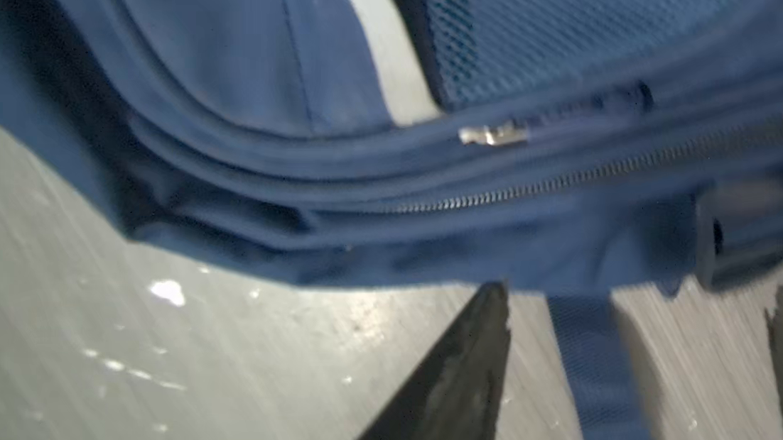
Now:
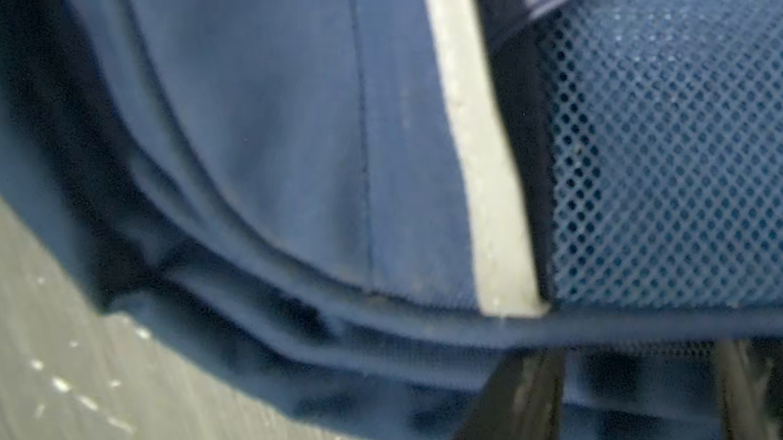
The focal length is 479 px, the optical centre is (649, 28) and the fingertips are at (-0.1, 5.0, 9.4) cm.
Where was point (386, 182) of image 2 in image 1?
[311, 55]
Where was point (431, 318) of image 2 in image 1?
[358, 139]
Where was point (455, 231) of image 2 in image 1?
[363, 66]
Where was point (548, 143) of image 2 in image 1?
out of view
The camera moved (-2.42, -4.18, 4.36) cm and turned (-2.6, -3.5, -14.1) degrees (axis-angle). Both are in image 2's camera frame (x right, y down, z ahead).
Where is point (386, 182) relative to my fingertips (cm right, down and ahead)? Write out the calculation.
Same point in image 1: (311, 55)
Lens distortion: small
Corrected for the turn = (311, 55) rotated by (2.6, 3.5, 14.1) degrees = (358, -44)
Parallax in y = -44 - 182 = -226 px
Pixels from centre = -44 - 28 = -72 px
Depth = (focal length * move down - pixels from centre * move ahead) / parallax = (479 * (-4.18) - (-72) * 4.36) / (-226) = (-2002.22 - (-313.92)) / (-226) = -1688.3 / (-226) = 7.5 cm
Right of the camera ≈ -4.1 cm
Down from the camera ≈ 2.2 cm
Offset = (right, down, depth) - fingertips = (-4.1, 2.2, 7.5) - (-0.1, 5.0, 9.4) = (-4.0, -2.8, -1.9) cm
Would closing now pinch that exact spot? no
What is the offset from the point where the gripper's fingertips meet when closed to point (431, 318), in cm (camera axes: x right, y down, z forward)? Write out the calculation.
Same point in image 1: (358, 139)
Lens distortion: small
Corrected for the turn = (358, 139) rotated by (2.6, 3.5, 14.1) degrees = (383, 46)
Parallax in y = 46 - 318 = -272 px
Pixels from centre = 46 - 28 = 18 px
Depth = (focal length * move down - pixels from centre * move ahead) / parallax = (479 * (-4.18) - 18 * 4.36) / (-272) = (-2002.22 - 78.48) / (-272) = -2080.7 / (-272) = 7.6 cm
Right of the camera ≈ -3.5 cm
Down from the camera ≈ 4.3 cm
Offset = (right, down, depth) - fingertips = (-3.5, 4.3, 7.6) - (-0.1, 5.0, 9.4) = (-3.4, -0.7, -1.8) cm
Would closing now pinch that exact spot? maybe
